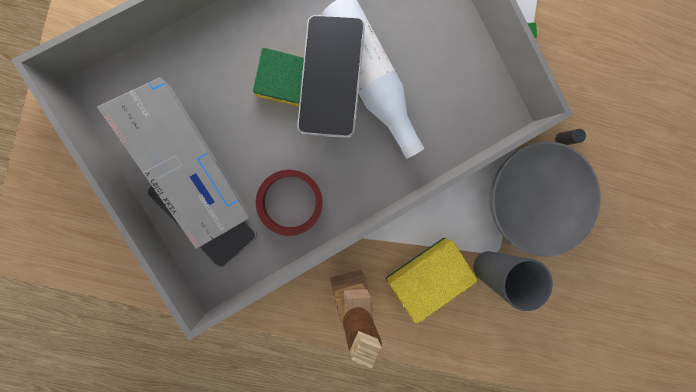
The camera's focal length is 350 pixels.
Between the bowl located at 545,198 and the box located at 175,160, the one that comes first in depth is the box.
Pixel 431,295 is at a depth of 20.4 in.
The scene depth at the cylinder located at 571,137 is 21.0 in.
From the viewpoint of this photo, the bottle located at 380,82 is 18.7 in away.
